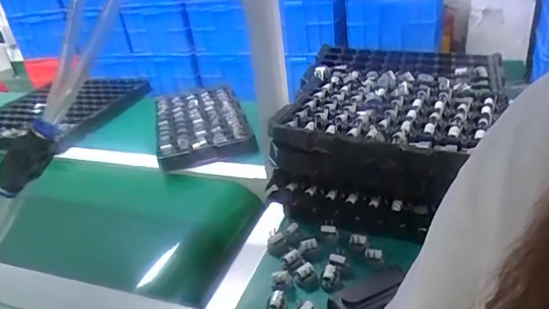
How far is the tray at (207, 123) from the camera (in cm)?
106.6
